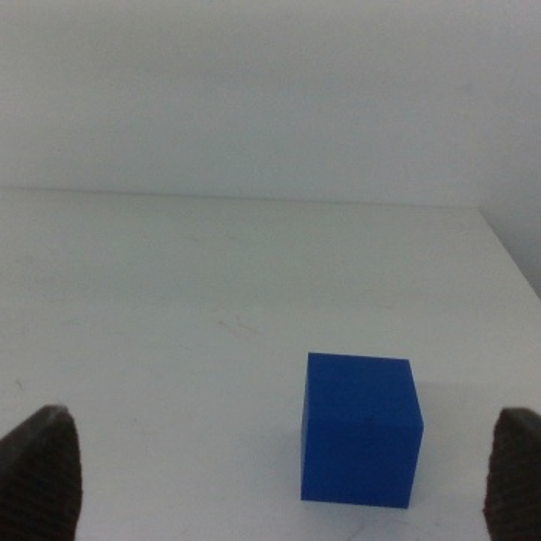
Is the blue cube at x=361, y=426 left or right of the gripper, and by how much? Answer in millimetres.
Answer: Right 40 mm
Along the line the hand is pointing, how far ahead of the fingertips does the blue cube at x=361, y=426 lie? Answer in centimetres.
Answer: 14.7 cm
